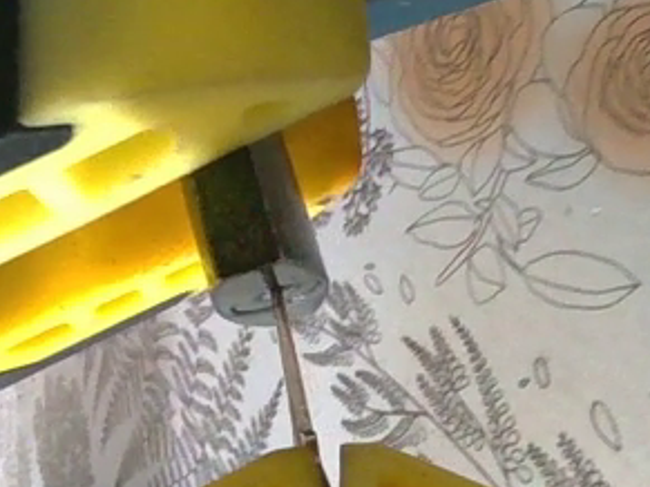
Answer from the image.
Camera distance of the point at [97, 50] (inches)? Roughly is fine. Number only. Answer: 3
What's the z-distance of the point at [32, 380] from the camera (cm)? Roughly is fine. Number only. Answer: 36
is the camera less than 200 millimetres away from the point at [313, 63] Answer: Yes.
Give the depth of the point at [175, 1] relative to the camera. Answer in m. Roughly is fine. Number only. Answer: 0.08
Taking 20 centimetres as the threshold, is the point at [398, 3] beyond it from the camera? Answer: No.
